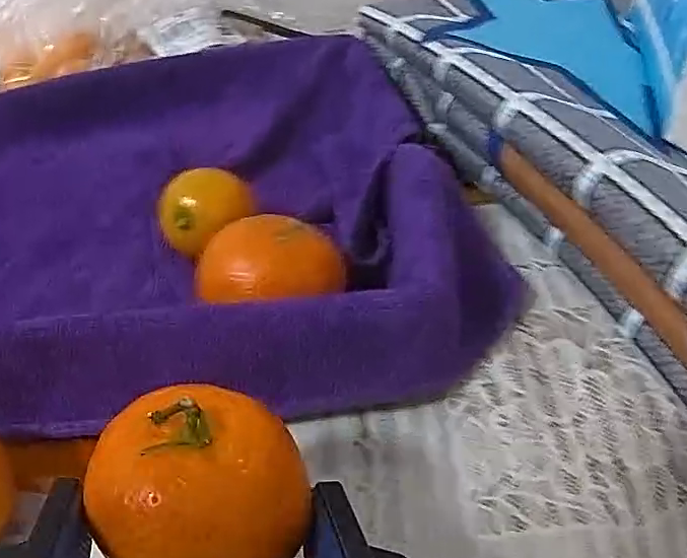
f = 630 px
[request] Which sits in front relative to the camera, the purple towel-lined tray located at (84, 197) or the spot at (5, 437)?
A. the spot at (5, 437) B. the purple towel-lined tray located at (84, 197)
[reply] A. the spot at (5, 437)
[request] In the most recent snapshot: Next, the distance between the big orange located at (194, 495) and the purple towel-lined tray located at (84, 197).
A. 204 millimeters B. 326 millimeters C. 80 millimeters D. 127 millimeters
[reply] A. 204 millimeters
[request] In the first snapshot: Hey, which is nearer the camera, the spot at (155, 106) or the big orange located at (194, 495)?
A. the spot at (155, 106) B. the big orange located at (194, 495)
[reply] B. the big orange located at (194, 495)
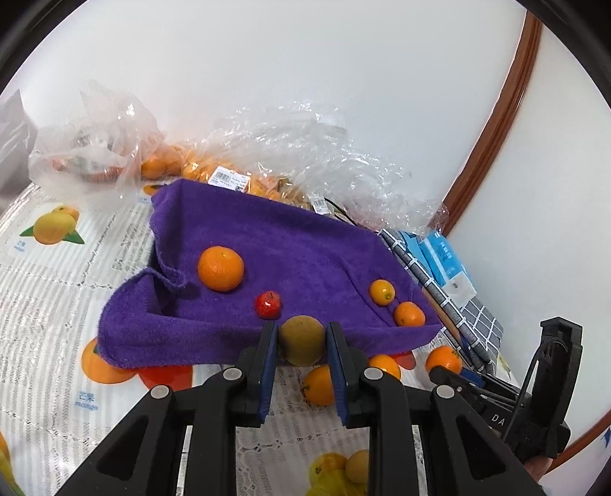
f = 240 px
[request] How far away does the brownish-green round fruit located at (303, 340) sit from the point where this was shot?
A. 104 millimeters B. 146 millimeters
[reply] A. 104 millimeters
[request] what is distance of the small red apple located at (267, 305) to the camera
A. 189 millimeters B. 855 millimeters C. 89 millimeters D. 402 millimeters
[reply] A. 189 millimeters
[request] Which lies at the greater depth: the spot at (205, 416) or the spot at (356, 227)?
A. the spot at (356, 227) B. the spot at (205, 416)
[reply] A. the spot at (356, 227)
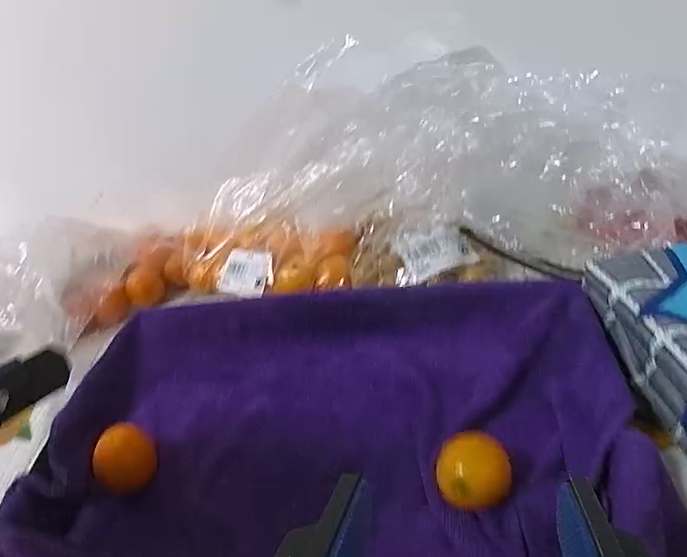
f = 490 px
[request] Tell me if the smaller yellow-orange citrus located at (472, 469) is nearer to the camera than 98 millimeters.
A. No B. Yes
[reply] A. No
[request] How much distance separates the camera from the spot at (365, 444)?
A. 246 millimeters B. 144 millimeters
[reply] A. 246 millimeters
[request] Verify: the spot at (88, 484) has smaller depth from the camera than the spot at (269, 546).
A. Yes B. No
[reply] B. No
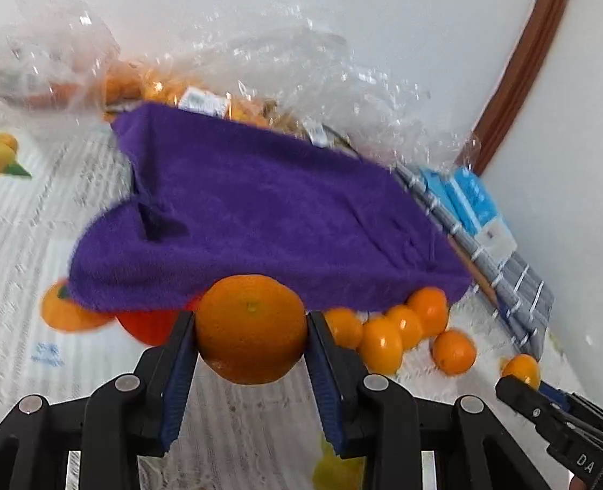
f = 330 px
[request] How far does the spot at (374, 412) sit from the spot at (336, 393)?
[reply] 11 millimeters
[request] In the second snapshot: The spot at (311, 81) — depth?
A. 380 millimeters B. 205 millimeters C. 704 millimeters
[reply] A. 380 millimeters
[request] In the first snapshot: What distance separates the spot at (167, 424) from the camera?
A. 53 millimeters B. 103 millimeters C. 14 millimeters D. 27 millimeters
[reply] B. 103 millimeters
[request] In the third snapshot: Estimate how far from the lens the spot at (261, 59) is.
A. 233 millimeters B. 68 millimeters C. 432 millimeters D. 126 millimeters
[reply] C. 432 millimeters
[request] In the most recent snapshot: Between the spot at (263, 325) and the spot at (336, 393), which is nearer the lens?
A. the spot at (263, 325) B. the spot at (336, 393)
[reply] B. the spot at (336, 393)
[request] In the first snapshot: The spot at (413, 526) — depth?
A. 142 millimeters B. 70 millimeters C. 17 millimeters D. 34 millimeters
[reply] A. 142 millimeters
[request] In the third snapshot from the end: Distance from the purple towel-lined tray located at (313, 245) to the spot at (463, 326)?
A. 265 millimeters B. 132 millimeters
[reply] A. 265 millimeters
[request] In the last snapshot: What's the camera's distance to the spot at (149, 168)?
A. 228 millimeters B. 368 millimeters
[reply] A. 228 millimeters
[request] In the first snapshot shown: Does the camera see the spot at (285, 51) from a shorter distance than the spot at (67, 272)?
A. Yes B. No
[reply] B. No
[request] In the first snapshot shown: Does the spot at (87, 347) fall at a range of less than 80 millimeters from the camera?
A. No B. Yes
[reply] A. No
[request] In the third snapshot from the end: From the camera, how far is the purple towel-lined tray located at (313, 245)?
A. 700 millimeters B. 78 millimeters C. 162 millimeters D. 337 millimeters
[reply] D. 337 millimeters
